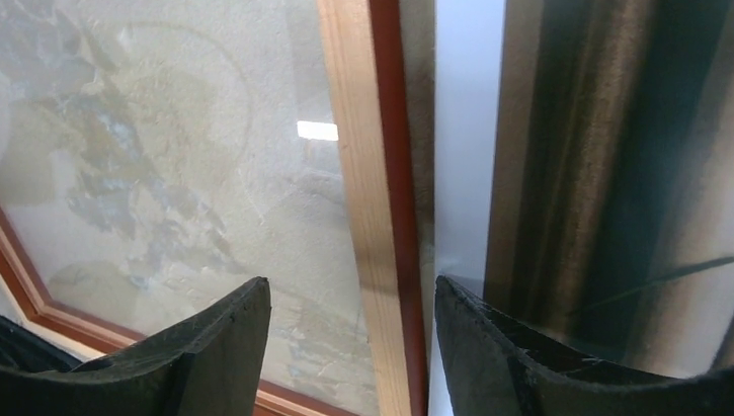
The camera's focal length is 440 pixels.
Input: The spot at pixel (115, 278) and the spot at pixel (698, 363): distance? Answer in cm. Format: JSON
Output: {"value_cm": 28.9}
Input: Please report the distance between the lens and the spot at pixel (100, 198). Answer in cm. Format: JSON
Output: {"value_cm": 23.2}
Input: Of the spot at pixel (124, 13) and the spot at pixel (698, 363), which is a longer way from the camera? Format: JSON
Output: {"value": "spot at pixel (124, 13)"}
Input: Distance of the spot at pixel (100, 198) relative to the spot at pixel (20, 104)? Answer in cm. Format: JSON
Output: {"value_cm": 6.3}
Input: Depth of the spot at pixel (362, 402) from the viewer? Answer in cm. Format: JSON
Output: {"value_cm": 21.0}
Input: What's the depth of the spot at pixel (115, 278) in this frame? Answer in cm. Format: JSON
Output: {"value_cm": 26.9}
